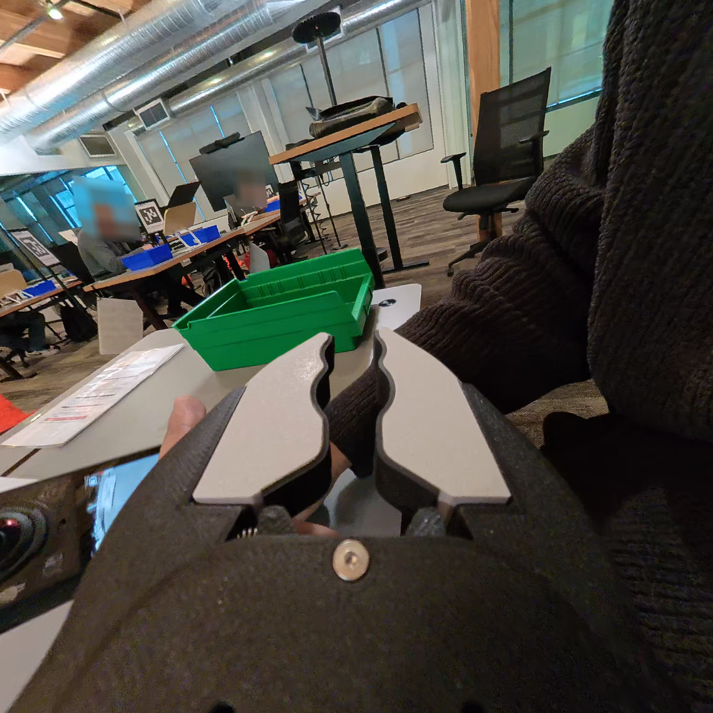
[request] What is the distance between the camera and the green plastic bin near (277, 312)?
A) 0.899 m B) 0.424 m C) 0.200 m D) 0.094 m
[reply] B
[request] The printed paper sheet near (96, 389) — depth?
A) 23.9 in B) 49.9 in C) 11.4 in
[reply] A
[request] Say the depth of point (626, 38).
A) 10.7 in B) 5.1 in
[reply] B
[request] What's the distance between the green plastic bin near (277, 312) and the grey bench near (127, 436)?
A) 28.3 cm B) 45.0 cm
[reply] A
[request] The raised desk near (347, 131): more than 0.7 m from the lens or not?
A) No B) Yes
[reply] B
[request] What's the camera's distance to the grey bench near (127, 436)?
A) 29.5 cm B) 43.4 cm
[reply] B
